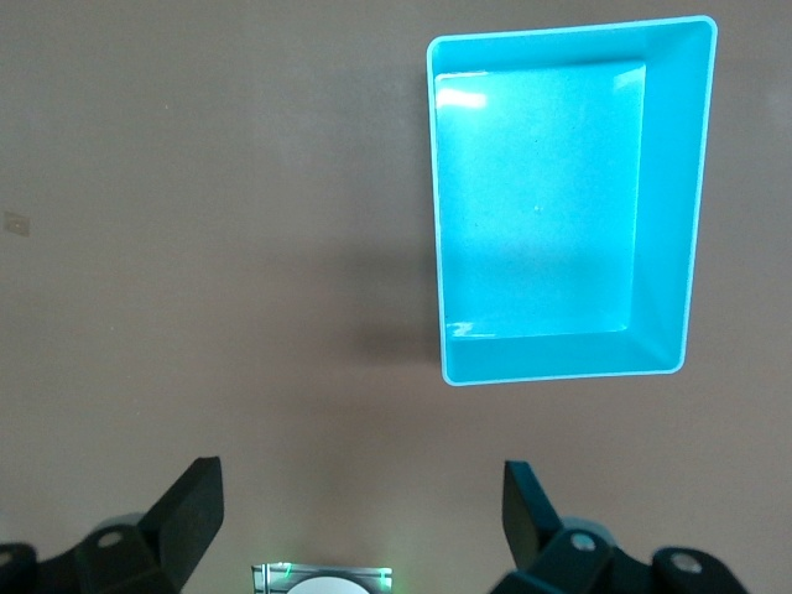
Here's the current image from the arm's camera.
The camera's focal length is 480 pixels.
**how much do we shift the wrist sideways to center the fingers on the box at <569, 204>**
For the box at <569, 204>: 20.3 cm to the right.

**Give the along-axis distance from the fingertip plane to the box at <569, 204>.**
The box at <569, 204>: 37.8 cm.

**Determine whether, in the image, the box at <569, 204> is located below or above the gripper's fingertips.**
The box at <569, 204> appears above the gripper's fingertips in the image.

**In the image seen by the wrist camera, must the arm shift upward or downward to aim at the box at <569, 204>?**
It's up.

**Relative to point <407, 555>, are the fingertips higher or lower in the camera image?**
The fingertips are higher in the camera image.

